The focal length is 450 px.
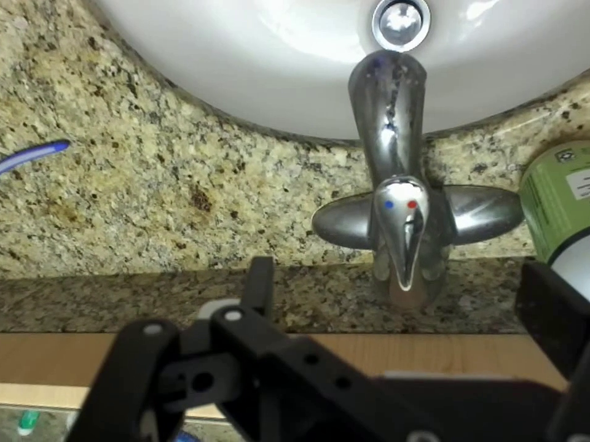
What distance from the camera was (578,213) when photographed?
232 mm

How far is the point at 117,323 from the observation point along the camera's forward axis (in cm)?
41.2

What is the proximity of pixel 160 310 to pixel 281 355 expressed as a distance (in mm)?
347

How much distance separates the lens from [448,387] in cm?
9.1

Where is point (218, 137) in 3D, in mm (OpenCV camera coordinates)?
(-60, -66, 358)

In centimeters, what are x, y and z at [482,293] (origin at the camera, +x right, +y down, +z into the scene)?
(14.1, 5.5, 33.2)

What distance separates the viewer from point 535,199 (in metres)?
0.276

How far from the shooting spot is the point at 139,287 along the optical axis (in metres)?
0.452

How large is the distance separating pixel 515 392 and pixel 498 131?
0.827ft

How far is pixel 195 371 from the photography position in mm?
112

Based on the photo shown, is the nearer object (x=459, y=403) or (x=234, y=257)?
(x=459, y=403)

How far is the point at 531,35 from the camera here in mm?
279

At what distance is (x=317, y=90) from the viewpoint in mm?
341

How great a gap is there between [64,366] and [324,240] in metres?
0.240

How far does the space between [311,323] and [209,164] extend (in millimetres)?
154

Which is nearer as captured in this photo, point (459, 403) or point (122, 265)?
point (459, 403)

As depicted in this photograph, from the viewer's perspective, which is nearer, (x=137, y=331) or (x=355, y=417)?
(x=355, y=417)
